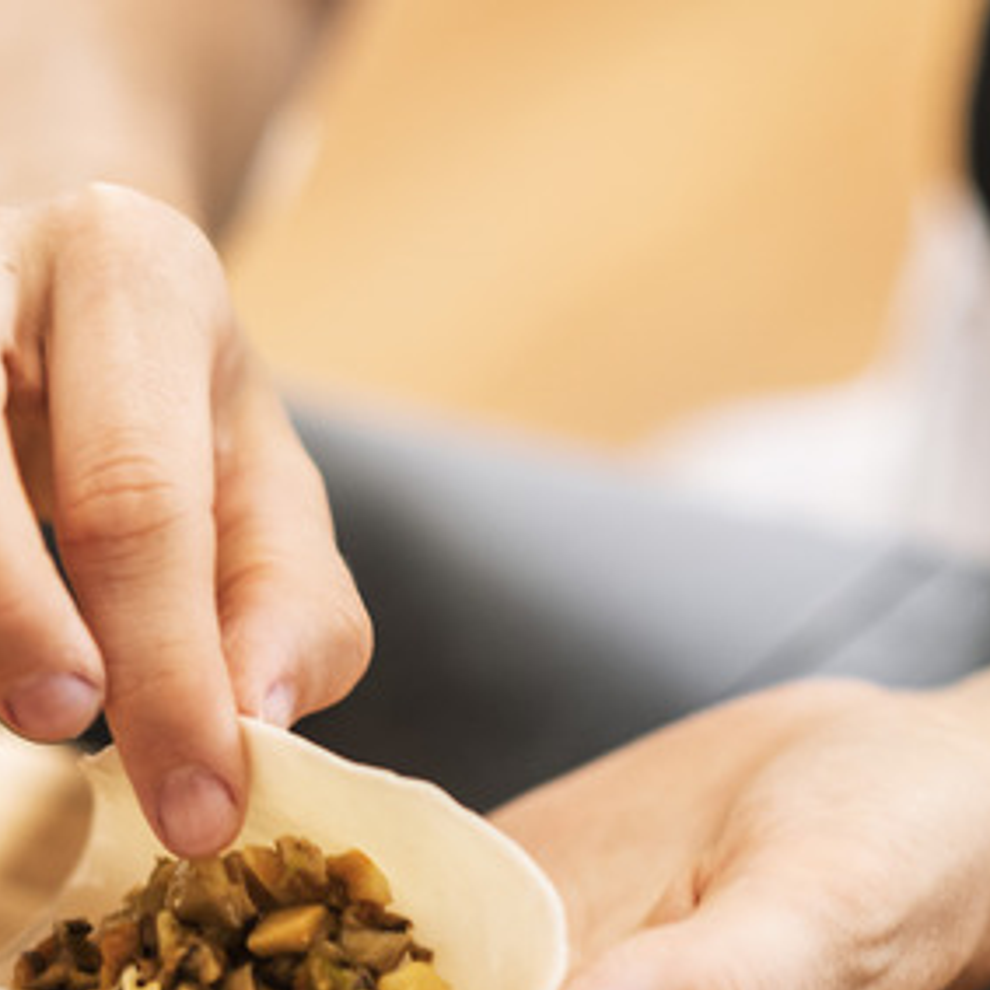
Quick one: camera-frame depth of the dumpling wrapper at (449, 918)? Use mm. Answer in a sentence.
Its depth is about 553 mm.
